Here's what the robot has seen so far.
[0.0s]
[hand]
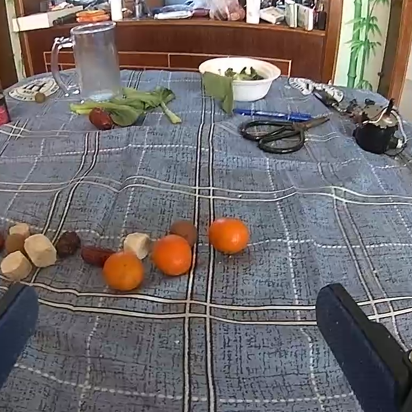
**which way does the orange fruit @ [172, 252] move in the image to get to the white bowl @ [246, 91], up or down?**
Up.

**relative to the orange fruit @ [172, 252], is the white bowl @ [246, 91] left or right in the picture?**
Right.

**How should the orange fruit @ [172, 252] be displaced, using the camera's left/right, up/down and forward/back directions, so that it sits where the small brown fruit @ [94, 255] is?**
2.6in left, 0.2in down and 0.6in forward.

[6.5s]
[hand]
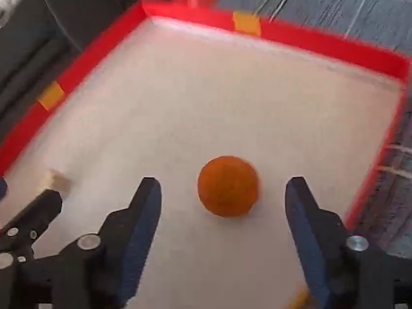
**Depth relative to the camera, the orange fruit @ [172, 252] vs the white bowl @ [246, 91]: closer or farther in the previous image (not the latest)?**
Closer.

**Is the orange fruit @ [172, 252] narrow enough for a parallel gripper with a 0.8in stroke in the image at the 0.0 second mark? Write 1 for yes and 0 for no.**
0

